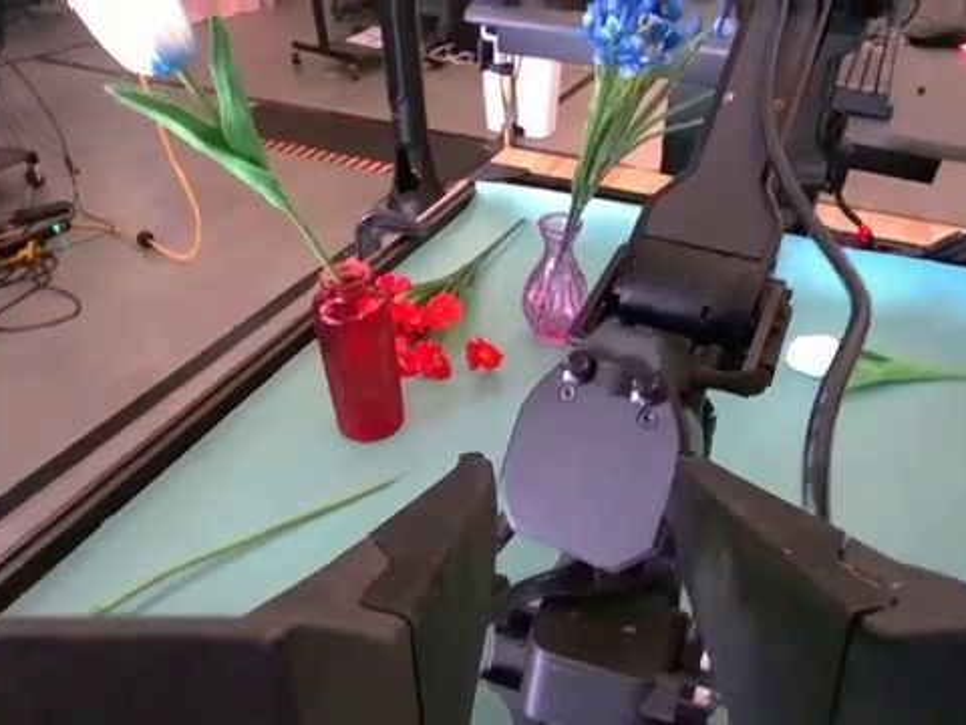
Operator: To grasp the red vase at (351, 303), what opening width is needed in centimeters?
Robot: 5.0 cm
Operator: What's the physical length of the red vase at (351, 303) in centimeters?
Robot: 13.4 cm
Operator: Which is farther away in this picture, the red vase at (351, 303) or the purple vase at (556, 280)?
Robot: the purple vase
